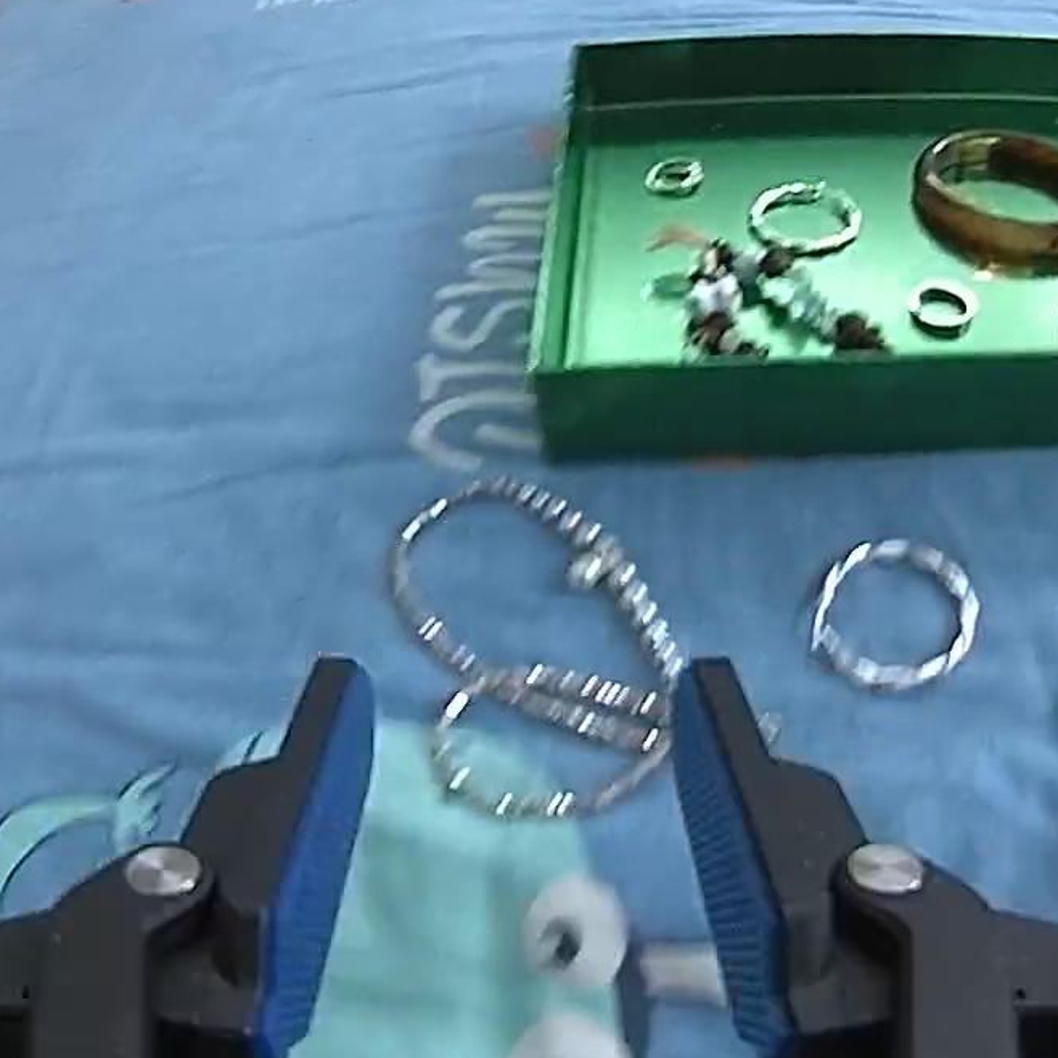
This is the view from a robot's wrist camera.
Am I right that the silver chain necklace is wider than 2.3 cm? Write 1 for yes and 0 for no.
1
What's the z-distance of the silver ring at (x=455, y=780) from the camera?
Close to 21.5 cm.
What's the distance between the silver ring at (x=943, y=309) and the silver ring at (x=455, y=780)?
Approximately 21.0 cm.
